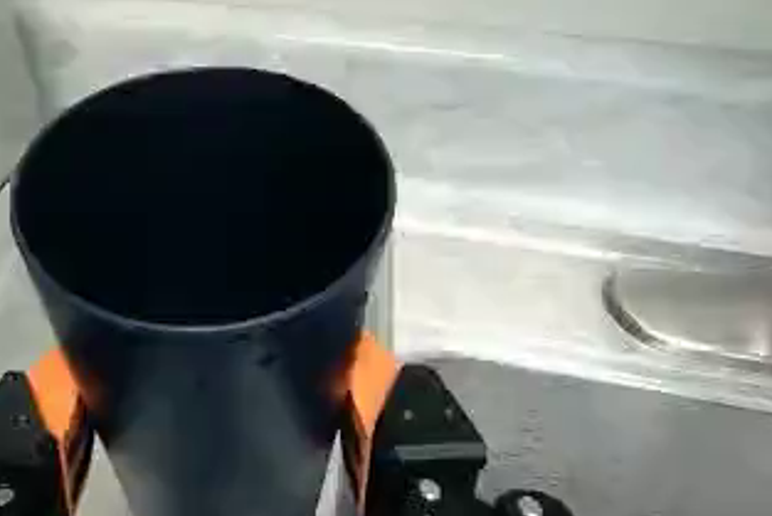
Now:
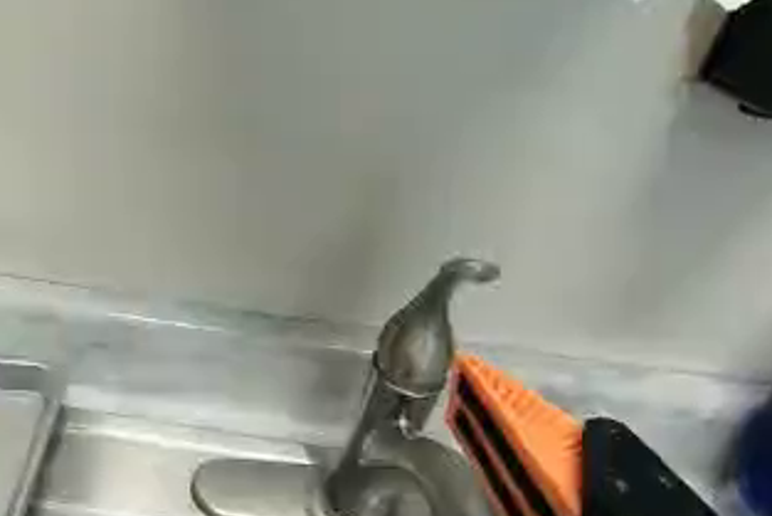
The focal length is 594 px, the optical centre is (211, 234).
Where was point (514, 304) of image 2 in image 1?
out of view
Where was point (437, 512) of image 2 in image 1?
out of view
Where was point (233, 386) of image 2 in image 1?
[648, 171]
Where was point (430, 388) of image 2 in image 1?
out of view
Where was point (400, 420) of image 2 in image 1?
out of view
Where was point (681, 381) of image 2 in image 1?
out of view
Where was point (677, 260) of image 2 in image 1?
out of view
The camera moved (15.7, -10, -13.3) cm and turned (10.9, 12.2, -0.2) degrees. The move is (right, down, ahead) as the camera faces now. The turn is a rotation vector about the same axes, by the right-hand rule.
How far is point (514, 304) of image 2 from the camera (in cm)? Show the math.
Same point in image 1: out of view, so can't triangulate
Estimated depth ≈ 47.9 cm
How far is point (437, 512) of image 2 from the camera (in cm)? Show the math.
Same point in image 1: out of view, so can't triangulate
Estimated depth ≈ 26.4 cm
